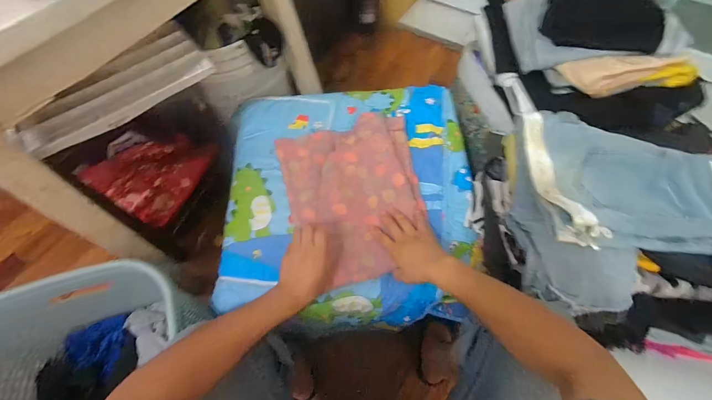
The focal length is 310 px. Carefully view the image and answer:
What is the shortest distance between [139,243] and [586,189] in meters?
0.850

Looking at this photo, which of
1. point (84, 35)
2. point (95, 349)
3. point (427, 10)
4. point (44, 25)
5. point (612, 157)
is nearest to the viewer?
point (44, 25)

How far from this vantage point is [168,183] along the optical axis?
0.834 meters

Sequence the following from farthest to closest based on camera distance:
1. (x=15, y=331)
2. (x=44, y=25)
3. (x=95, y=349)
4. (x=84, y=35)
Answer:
1. (x=95, y=349)
2. (x=15, y=331)
3. (x=84, y=35)
4. (x=44, y=25)

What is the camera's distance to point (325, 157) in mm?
679

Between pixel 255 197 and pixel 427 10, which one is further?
pixel 427 10

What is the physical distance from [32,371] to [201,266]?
40.4 cm

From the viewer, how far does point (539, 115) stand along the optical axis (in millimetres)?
557

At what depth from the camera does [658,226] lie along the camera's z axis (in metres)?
0.474

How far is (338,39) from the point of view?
4.127ft

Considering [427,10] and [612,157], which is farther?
[427,10]

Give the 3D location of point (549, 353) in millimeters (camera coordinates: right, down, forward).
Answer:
(226, 179, 367)

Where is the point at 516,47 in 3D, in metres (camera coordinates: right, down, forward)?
(0.366, -0.349, 0.718)

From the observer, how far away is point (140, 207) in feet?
2.566

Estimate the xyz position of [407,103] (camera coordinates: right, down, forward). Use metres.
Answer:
(0.126, -0.238, 0.775)

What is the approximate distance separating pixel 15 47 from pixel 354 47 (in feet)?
3.560

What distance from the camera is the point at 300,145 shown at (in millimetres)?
706

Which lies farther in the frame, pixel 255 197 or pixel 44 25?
pixel 255 197

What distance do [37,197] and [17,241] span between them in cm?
81.1

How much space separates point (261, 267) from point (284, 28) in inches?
22.57

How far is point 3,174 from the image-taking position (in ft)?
1.494

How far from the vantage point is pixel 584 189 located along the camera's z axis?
1.708 feet

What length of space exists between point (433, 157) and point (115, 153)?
798mm
